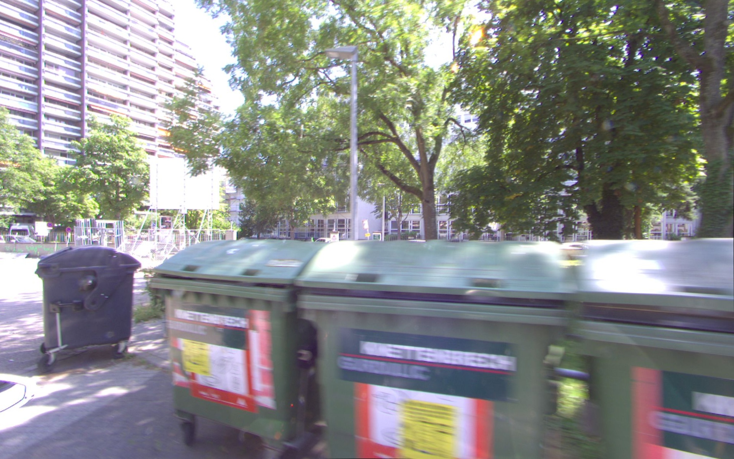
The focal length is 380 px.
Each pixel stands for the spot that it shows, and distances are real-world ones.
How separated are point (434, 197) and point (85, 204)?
5391 cm

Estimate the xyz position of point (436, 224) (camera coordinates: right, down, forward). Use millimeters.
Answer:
(2383, -405, 12887)

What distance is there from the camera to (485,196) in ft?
53.5

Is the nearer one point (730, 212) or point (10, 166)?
point (730, 212)

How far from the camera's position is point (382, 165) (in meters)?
16.1

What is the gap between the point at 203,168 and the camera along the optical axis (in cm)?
966

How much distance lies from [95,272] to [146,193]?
31.9 m

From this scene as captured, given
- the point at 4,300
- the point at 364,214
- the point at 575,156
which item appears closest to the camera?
the point at 4,300

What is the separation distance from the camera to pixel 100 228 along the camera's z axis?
1014 inches

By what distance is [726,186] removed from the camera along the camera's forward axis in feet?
25.9

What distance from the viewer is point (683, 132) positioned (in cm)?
1179

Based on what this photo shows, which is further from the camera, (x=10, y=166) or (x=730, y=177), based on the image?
(x=10, y=166)

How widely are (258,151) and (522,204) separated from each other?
9830 millimetres

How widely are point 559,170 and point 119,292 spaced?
54.5 ft

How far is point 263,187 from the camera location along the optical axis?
14.6 m

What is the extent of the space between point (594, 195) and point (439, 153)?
17.9 ft

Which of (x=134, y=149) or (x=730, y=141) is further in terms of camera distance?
(x=134, y=149)

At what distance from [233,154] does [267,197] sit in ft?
14.1

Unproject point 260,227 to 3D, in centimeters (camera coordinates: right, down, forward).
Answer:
(-1461, -122, 5113)

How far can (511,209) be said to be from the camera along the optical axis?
1511 centimetres

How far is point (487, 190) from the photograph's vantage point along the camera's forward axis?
1569cm

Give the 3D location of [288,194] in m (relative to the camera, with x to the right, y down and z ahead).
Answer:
(-3.15, -1.60, 15.02)

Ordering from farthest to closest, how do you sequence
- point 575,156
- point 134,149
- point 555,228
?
point 134,149
point 575,156
point 555,228
